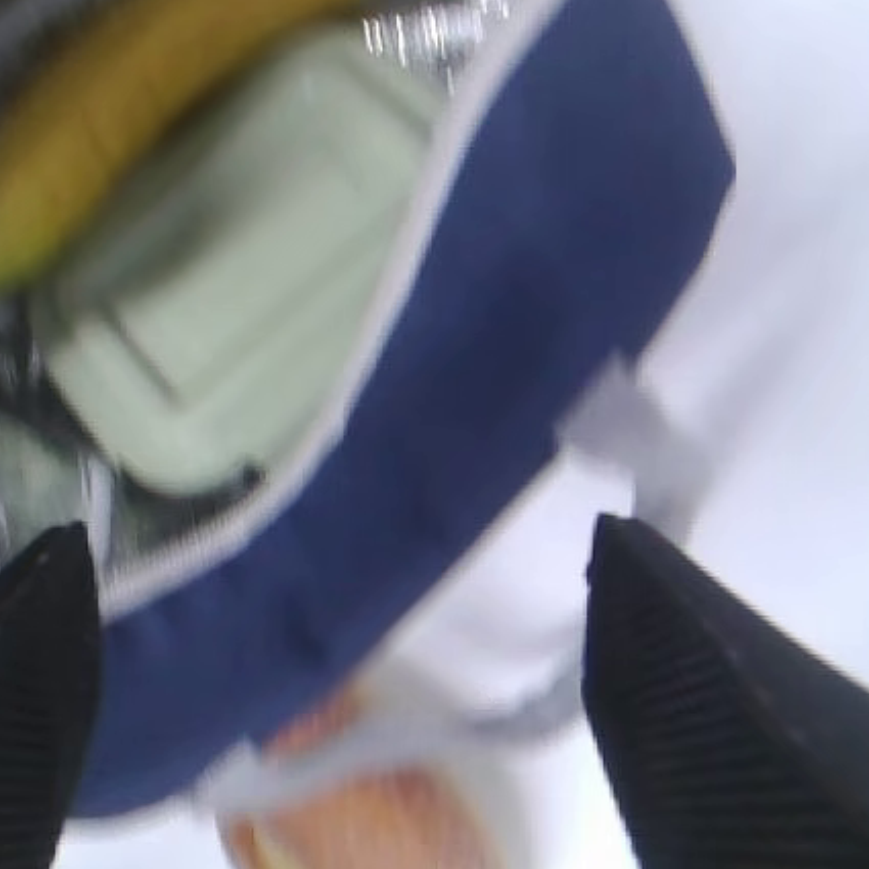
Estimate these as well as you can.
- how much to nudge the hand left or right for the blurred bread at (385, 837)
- Right: 0.6 in.
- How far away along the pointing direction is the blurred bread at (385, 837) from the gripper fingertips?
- 4.1 in.
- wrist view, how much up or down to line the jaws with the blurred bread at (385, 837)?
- Down: 6.3 in.
